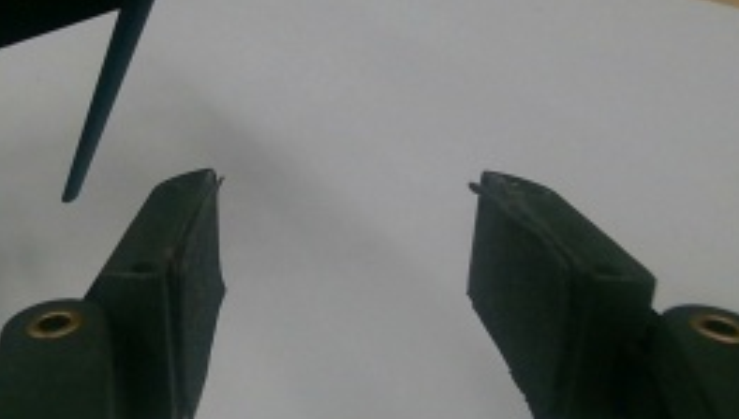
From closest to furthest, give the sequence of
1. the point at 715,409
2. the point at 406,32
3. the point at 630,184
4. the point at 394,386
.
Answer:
1. the point at 715,409
2. the point at 394,386
3. the point at 630,184
4. the point at 406,32

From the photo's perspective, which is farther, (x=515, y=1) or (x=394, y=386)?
(x=515, y=1)

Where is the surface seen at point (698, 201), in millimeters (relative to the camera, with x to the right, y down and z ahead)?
(135, -4, 271)

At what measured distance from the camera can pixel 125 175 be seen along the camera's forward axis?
0.305m

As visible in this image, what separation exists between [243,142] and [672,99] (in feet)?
0.731

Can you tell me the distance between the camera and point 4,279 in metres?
0.252

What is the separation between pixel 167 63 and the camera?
0.397 meters

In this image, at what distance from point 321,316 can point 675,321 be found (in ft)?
0.562

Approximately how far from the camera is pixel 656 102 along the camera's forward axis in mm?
330

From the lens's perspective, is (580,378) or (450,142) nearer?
(580,378)

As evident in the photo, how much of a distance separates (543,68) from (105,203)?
25.2 cm

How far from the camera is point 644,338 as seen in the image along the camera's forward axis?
75 millimetres

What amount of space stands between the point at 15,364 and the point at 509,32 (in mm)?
385

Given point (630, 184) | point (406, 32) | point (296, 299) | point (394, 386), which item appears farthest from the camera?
point (406, 32)

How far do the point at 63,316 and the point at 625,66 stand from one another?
0.356 metres

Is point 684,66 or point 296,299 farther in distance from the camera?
point 684,66

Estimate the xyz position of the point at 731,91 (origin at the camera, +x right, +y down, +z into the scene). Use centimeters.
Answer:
(18.3, -6.1, 33.3)

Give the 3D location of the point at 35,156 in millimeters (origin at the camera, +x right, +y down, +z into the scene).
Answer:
(-187, -30, 321)

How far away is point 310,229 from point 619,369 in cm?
20.1

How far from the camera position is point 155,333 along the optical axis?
2.62 inches

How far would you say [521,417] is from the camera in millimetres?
200

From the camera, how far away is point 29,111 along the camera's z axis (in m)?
0.358

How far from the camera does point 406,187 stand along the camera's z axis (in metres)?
0.288
